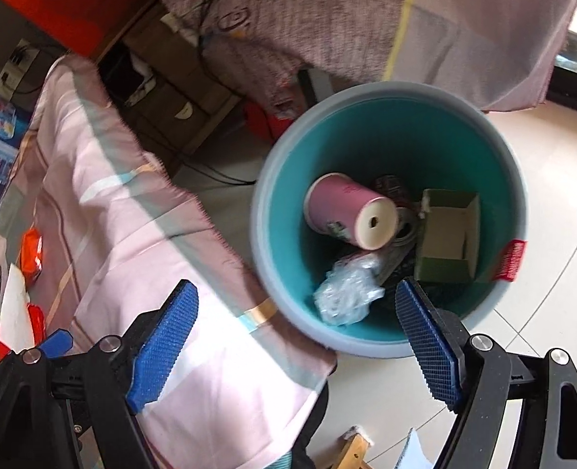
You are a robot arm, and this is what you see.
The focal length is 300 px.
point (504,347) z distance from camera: 19 inches
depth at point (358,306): 9 inches
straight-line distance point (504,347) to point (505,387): 24 inches
